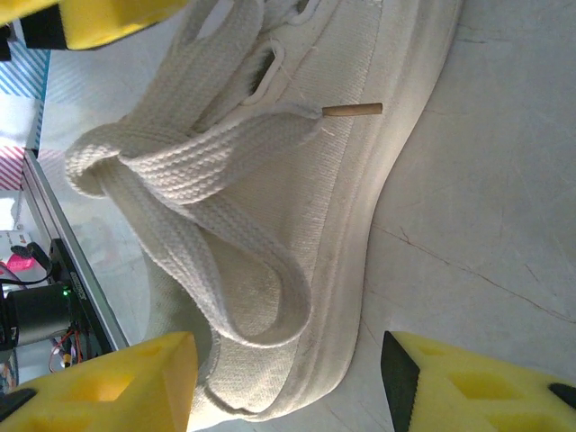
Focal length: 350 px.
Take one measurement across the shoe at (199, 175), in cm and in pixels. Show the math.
True span ≈ 11.4 cm
Edges: (80, 138), (368, 229)
Span in the image = √((368 - 80)² + (229 - 138)²) = 302 px
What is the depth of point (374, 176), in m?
0.15
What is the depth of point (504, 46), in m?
0.12
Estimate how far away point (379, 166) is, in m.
0.14
